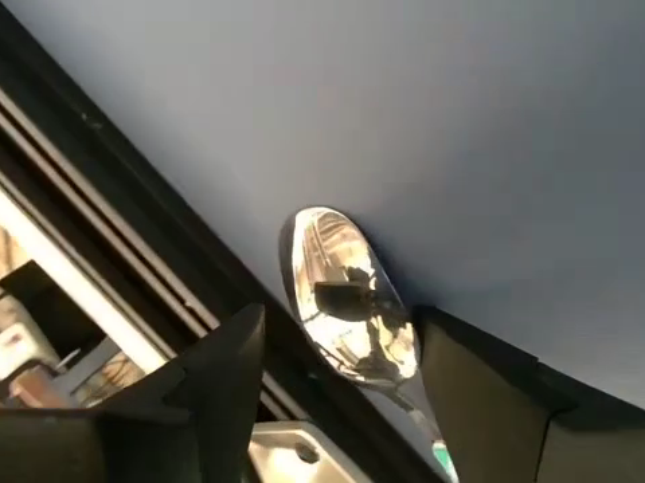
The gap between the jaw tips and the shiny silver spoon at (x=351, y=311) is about 0.006 metres.
